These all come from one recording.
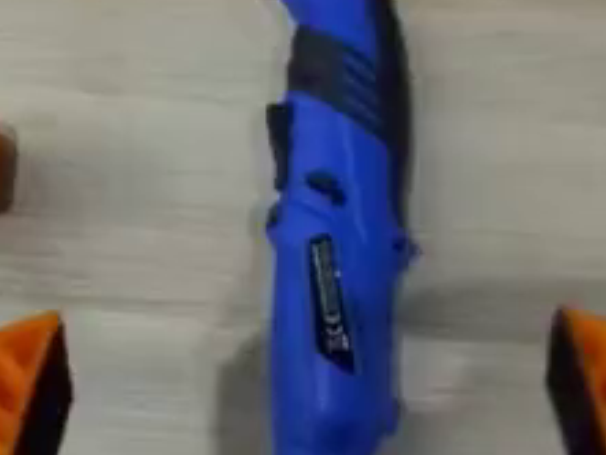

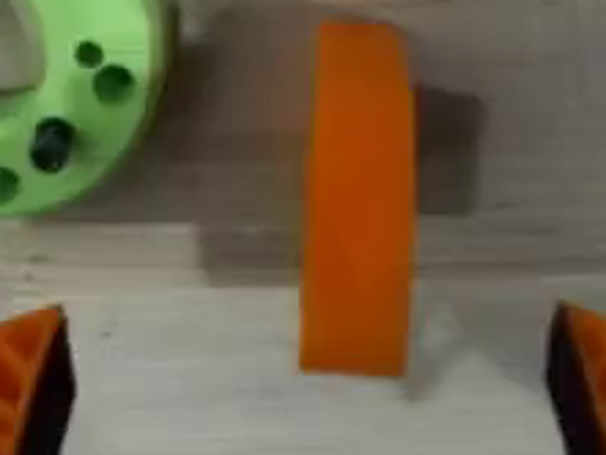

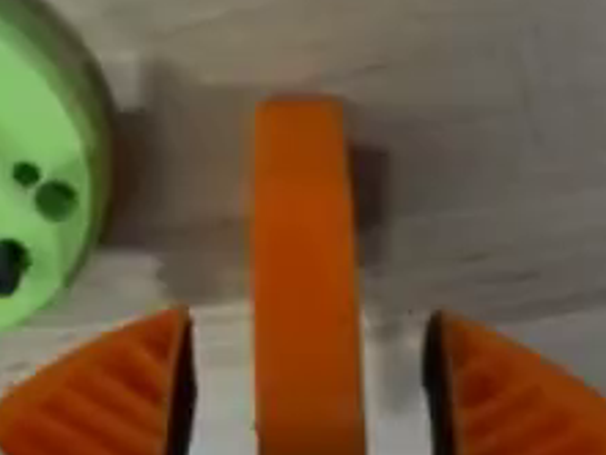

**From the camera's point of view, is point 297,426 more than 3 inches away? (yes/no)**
yes

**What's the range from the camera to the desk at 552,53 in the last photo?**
9.1 inches

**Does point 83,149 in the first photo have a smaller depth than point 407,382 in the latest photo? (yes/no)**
no

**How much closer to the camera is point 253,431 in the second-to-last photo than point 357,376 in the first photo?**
2.6 inches

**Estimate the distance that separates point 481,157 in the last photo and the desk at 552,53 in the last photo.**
1.1 inches

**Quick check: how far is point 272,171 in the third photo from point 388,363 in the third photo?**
3.5 inches

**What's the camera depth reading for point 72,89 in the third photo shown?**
8.4 inches

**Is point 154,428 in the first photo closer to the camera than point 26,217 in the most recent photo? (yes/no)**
no

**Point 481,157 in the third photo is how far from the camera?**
9.5 inches

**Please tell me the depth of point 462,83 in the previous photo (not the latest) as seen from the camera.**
9.8 inches

